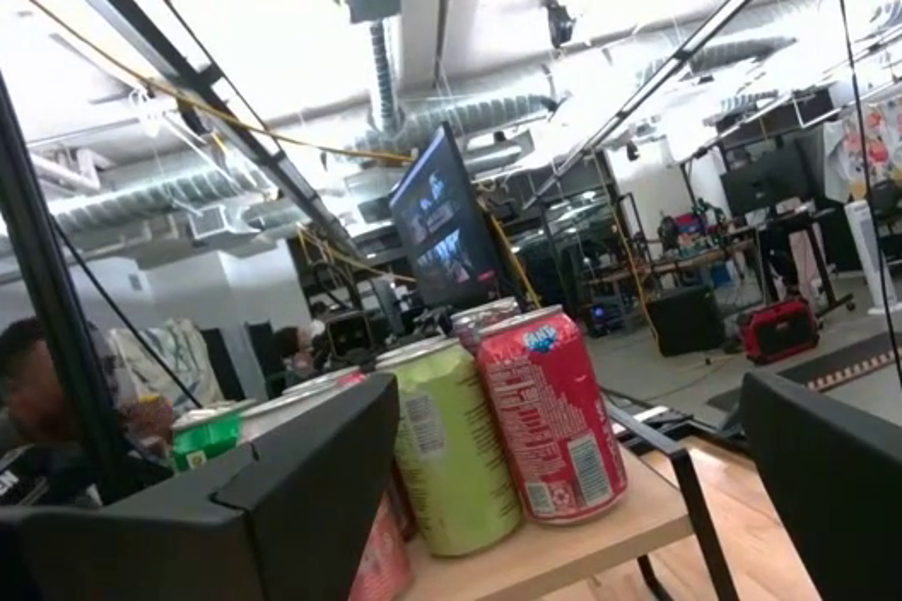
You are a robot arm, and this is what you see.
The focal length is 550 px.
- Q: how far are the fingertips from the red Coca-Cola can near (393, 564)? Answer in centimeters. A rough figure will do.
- 25 centimeters.
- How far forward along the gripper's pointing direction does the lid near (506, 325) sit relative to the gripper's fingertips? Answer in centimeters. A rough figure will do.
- 20 centimeters.
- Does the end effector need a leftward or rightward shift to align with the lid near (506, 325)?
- Left.
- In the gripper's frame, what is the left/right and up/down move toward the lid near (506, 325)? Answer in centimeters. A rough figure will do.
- Left: 2 centimeters, then down: 8 centimeters.
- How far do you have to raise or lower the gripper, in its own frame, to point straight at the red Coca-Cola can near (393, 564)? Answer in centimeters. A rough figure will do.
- Down: 19 centimeters.
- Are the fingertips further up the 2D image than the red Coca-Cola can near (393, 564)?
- Yes.
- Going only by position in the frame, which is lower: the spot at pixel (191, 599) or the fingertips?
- The spot at pixel (191, 599).
